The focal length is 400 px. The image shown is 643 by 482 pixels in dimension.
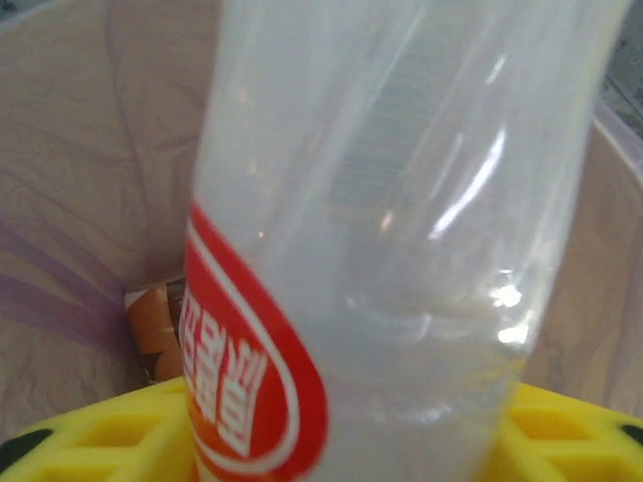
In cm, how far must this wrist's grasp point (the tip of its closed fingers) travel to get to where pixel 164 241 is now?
19.8

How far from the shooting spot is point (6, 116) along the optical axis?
14.4 cm

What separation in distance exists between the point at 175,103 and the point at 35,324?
129 mm

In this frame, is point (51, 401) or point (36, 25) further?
point (51, 401)

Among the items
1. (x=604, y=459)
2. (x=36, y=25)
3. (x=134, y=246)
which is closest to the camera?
(x=604, y=459)

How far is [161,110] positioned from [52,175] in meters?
0.056

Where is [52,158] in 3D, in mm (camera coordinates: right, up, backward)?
(-119, 36, -170)

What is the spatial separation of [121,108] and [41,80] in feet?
0.109

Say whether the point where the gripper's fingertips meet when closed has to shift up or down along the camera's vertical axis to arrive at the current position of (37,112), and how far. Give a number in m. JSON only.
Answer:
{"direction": "up", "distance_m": 0.085}

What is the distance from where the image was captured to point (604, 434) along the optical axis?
0.200 feet

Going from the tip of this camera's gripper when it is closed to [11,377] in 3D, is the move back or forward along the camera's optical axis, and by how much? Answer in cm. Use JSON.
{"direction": "forward", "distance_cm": 8.2}

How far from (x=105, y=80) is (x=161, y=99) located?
26 millimetres

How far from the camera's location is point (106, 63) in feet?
0.506

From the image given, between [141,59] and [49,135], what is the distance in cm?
4.9

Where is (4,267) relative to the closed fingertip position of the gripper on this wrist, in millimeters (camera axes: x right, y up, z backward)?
(-146, 23, -82)

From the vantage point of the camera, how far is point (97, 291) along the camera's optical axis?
236 mm

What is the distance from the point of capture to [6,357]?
6.85 inches

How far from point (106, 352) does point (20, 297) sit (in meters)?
0.074

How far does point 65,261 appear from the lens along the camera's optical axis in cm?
21.1

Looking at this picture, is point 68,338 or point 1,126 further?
point 68,338

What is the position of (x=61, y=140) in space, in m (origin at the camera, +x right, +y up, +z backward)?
(-0.113, 0.043, -0.167)

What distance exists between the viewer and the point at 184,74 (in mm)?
178

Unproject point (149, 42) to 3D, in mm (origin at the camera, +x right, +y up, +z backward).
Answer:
(-72, 81, -158)

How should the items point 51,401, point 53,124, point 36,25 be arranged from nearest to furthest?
point 36,25 → point 53,124 → point 51,401

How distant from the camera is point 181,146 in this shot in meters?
0.211

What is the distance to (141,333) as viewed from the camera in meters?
0.257

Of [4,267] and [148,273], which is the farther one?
[148,273]
